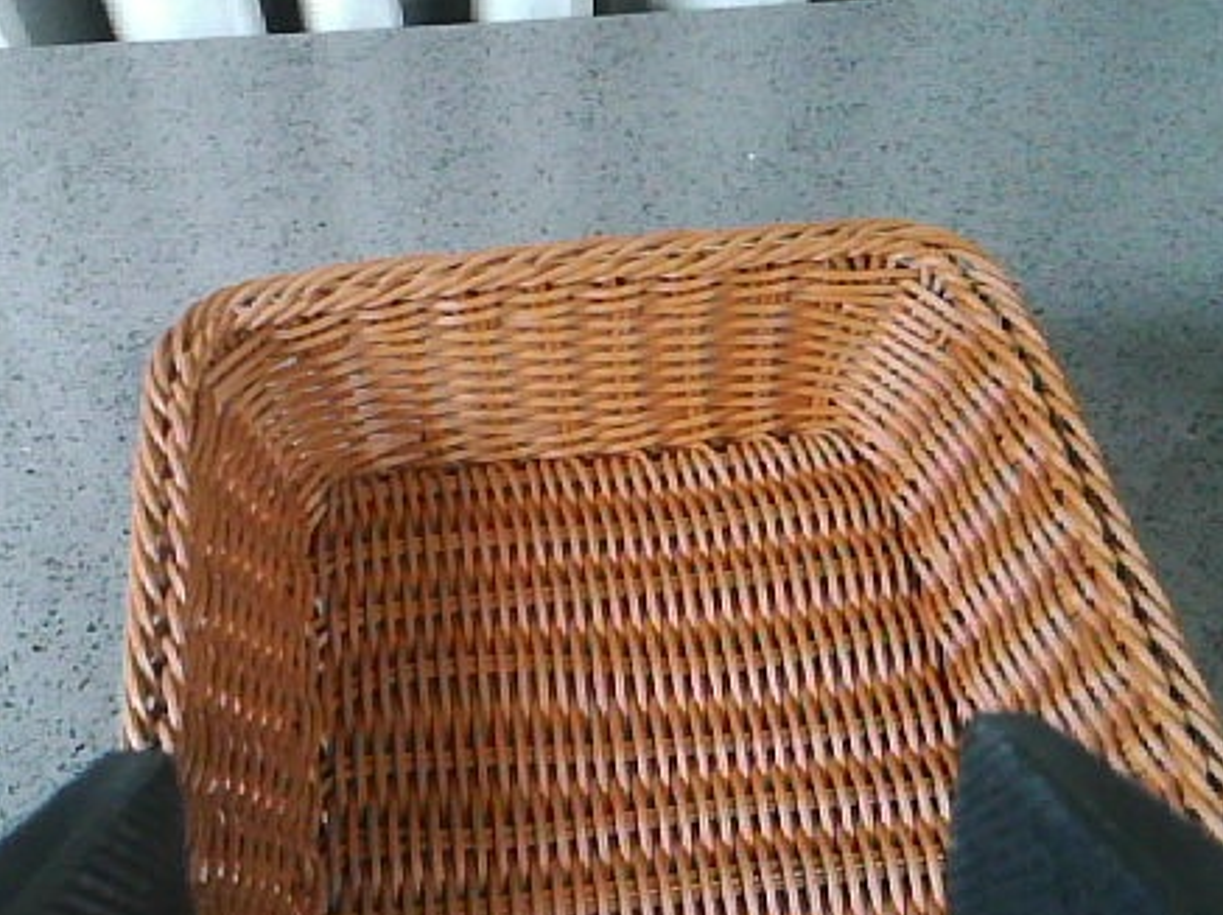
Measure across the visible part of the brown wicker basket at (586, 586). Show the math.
Real size ≈ 24.4 cm
Edges: (126, 715), (1209, 707)
Apparent size = √((1209 − 126)² + (715 − 707)²) = 1083 px
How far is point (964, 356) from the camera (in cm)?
39.4
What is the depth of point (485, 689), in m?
0.38
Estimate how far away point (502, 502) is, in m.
0.41
